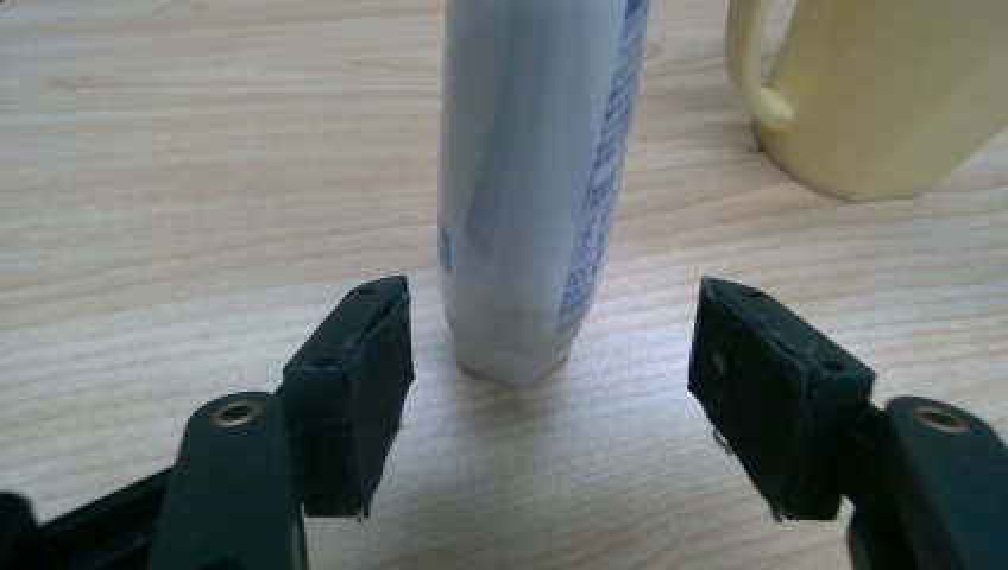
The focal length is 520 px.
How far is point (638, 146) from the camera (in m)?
0.203
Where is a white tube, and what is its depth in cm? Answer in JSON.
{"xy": [540, 179], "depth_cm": 8.3}
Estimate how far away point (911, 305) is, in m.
0.167
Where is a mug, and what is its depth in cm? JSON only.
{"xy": [878, 96], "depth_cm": 16.0}
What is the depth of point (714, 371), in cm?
9.4
